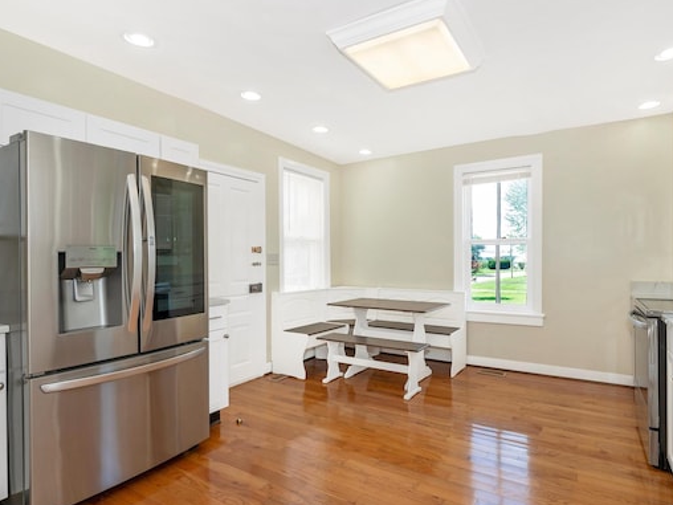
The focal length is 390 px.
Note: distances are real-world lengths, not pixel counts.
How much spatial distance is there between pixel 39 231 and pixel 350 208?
3.84 m

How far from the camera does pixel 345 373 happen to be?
4.23m

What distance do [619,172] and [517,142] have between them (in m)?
1.03

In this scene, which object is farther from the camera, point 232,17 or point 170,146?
point 170,146

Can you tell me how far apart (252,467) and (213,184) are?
7.76ft

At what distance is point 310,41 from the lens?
2431 millimetres

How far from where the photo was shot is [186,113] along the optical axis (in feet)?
11.4

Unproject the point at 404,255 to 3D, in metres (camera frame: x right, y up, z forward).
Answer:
(0.88, -0.03, 4.92)

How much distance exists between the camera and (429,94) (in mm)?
3149

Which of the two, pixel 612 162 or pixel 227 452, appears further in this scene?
pixel 612 162

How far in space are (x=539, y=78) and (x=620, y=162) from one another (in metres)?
1.51

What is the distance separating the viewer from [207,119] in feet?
12.0

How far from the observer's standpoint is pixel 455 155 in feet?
14.9

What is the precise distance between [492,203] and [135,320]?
3.71 meters

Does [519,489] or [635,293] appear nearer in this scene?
[519,489]

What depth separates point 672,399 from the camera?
195cm

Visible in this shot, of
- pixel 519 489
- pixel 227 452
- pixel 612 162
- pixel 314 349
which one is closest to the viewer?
pixel 519 489

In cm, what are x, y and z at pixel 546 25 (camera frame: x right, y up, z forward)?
(120, 129, 217)

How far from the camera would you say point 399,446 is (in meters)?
2.57

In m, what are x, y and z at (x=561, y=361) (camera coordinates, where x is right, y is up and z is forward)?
(2.32, -1.12, 3.86)

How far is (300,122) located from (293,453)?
286cm

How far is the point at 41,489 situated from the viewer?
191cm

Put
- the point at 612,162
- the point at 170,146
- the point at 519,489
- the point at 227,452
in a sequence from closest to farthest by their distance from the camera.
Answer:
the point at 519,489
the point at 227,452
the point at 170,146
the point at 612,162
